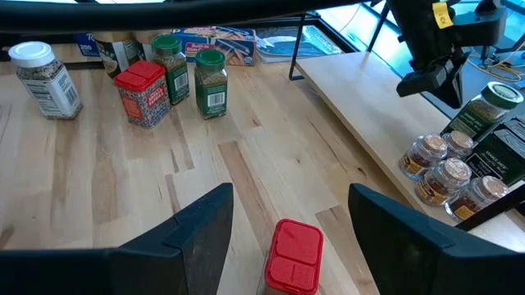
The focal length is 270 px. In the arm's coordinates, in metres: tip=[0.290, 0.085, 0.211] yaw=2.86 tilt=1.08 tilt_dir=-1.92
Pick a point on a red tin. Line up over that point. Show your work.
Red tin: at (294, 254)
Going straight down, the gripper lands: below the picture
Offset right in the picture ≈ 0.032 m
Offset up in the picture ≈ 0.029 m
Picture right, in the arm's axes = (cos(yaw), sin(yaw)) = (cos(2.86), sin(2.86)) = (-0.961, 0.278)
Picture up, in the arm's axes = (-sin(yaw), cos(yaw)) = (-0.278, -0.961)
Move = offset right * picture right + offset up * picture up = 0.032 * (-0.961, 0.278) + 0.029 * (-0.278, -0.961) = (-0.039, -0.019) m
Goal = tip + move = (0.290, 0.085) + (-0.039, -0.019) = (0.251, 0.066) m
Distance to move = sqrt((-0.039)^2 + (-0.019)^2) = 0.043 m
Lined up before moving (within 0.02 m)? 0.043 >= 0.02, so no
